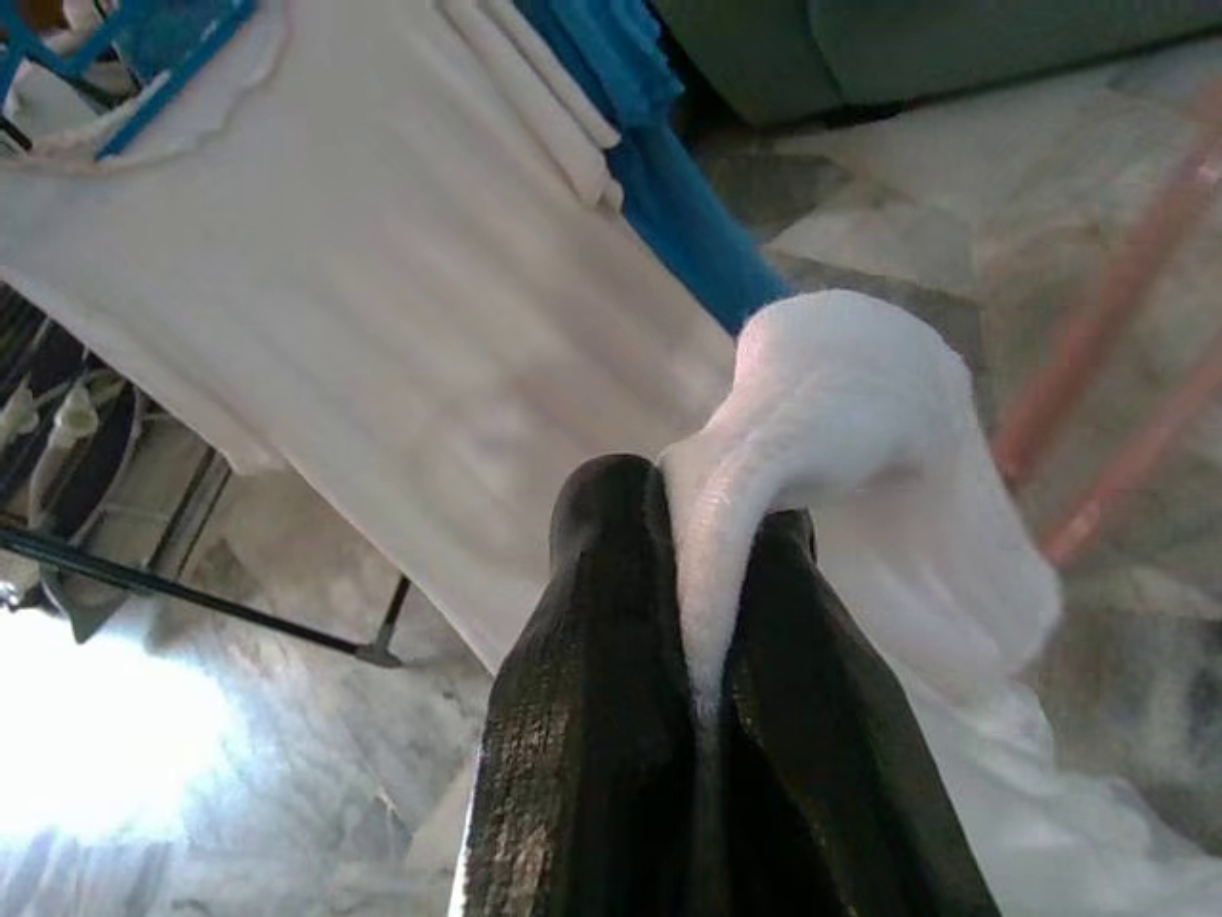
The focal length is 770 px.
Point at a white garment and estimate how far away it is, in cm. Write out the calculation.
Location: (367, 287)
Endpoints: (222, 448), (509, 106)
Size in the image = √((509 - 222)² + (448 - 106)²) = 446 px
Real size ≈ 39.0 cm
Depth = focal length · real size / size in the image = 770 · 39.0 / 446 = 67.3 cm
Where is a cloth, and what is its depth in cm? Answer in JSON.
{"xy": [604, 42], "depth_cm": 62.6}
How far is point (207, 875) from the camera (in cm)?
108.4
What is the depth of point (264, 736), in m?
1.155
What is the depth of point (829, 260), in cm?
101.7
